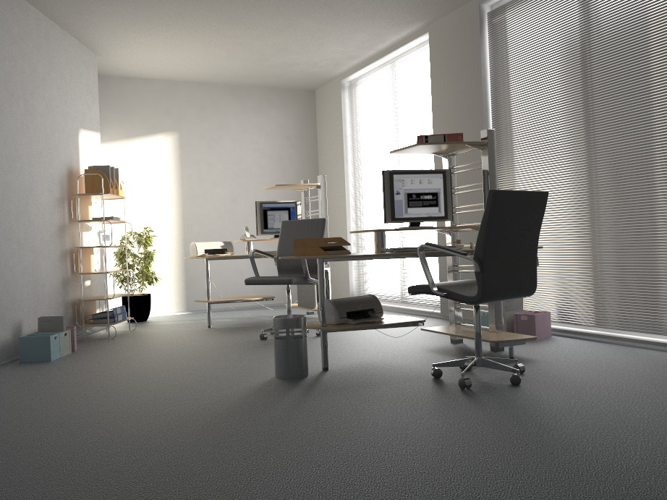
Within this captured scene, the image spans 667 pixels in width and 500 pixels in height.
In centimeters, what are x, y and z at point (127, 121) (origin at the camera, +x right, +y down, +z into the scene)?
(-255, -160, 792)

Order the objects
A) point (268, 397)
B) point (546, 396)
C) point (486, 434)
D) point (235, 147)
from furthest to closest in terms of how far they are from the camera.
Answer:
point (235, 147) → point (268, 397) → point (546, 396) → point (486, 434)

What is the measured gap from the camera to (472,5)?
19.4ft

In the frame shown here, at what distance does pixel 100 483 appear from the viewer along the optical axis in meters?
2.24

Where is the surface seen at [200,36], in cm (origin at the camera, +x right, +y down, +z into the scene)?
(-137, -219, 655)

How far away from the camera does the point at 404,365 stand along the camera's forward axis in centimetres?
414

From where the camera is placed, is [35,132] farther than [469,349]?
Yes

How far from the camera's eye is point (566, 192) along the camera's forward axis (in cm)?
507

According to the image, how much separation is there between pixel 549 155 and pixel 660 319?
1570 millimetres

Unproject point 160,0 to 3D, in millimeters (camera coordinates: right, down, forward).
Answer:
(-1504, -2176, 5563)

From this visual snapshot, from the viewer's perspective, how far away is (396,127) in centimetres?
733

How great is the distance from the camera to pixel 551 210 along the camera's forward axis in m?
5.23

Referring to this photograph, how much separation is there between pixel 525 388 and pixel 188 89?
249 inches

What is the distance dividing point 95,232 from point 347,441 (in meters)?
5.01

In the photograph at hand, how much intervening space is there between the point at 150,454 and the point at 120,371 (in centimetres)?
195

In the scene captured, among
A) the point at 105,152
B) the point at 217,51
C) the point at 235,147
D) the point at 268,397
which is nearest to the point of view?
the point at 268,397

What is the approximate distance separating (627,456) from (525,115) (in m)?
3.72

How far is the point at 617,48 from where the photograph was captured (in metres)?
4.59

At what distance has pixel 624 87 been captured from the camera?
4.55 m

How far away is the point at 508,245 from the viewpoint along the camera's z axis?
3.45 metres

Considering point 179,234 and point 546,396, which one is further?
point 179,234

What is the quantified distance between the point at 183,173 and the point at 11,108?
3.16 meters

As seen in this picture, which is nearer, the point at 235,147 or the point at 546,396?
the point at 546,396
